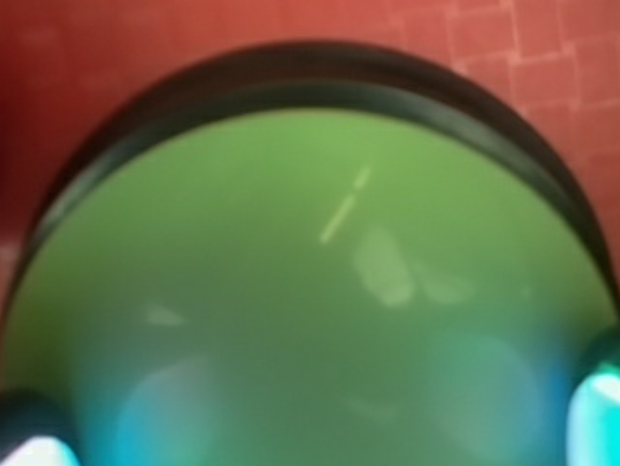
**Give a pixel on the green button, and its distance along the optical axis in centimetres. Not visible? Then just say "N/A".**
(320, 366), 6.5 cm

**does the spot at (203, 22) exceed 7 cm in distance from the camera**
Yes

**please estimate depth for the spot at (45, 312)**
Roughly 6.7 cm from the viewpoint.

